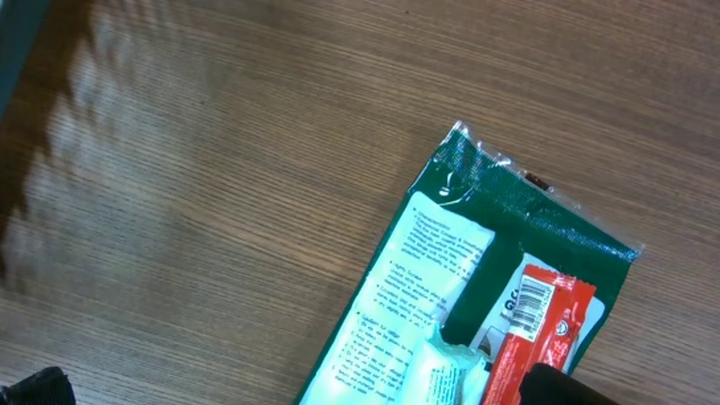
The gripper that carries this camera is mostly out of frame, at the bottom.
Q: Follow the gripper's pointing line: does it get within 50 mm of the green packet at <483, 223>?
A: No
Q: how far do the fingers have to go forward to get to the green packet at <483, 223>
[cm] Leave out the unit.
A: 15.4
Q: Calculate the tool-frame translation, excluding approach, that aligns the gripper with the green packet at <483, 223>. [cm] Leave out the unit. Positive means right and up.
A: (10.5, -2.6)
